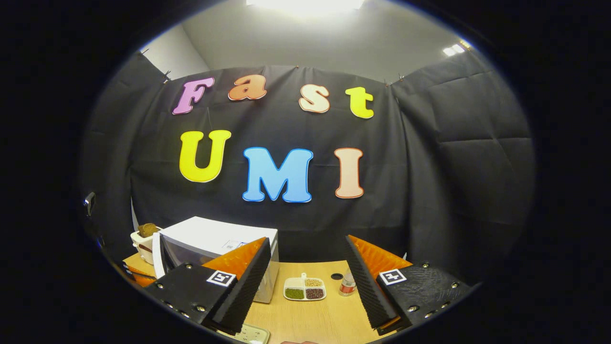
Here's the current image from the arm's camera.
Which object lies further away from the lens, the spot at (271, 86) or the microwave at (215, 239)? The spot at (271, 86).
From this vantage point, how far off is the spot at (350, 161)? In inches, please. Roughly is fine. Roughly 30 inches.
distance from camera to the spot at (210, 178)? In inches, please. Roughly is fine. Roughly 26 inches.
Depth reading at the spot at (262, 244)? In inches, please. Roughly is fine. Roughly 5 inches.
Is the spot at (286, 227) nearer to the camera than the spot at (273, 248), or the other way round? The spot at (273, 248).
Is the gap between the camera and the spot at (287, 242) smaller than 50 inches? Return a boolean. True
